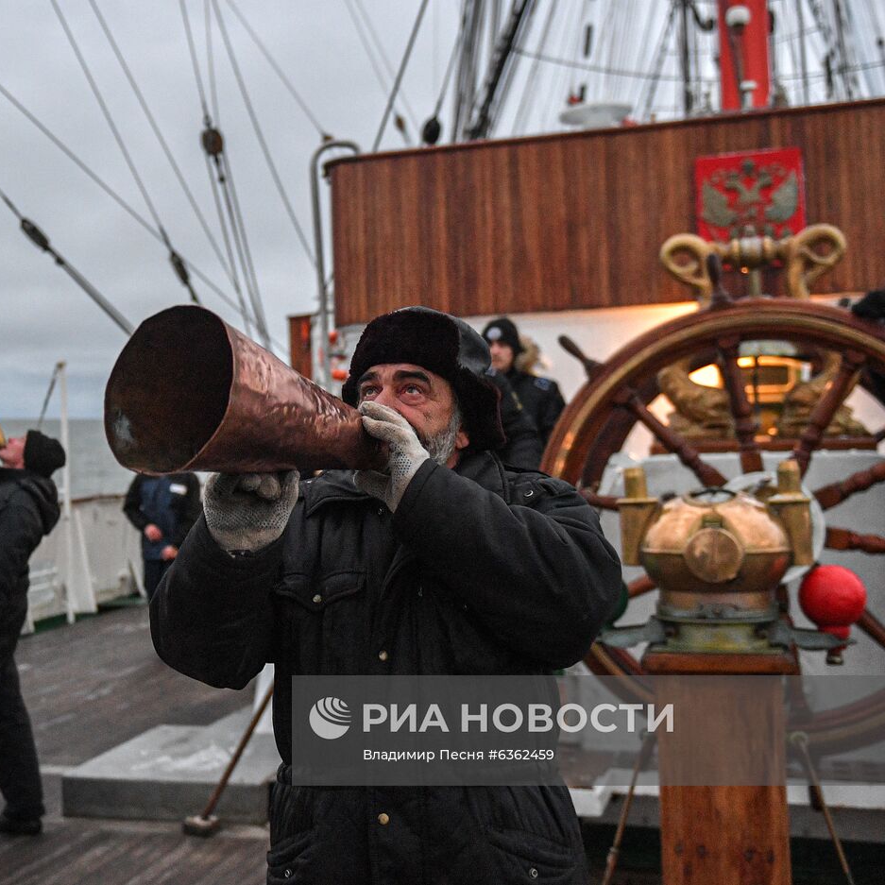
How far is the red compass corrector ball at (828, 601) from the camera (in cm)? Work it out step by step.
Opposite edges: (836, 564), (837, 636)
Real size ~ 15.7 cm
Size in pixels = sqrt((837 - 836)**2 + (636 - 564)**2) = 72 px
Focal length ~ 1140 px
Depth = focal length * real size / size in pixels = 1140 * 15.7 / 72 = 248.6 cm
